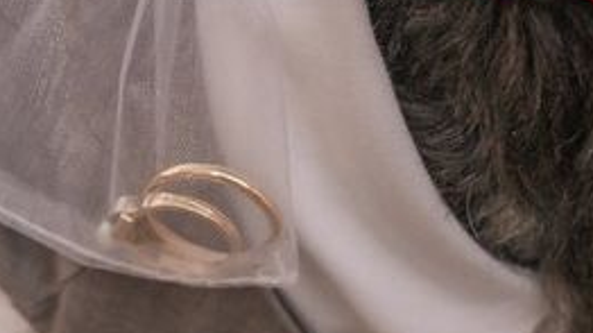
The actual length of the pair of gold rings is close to 24 mm.
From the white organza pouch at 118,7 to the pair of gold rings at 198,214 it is 32 mm.
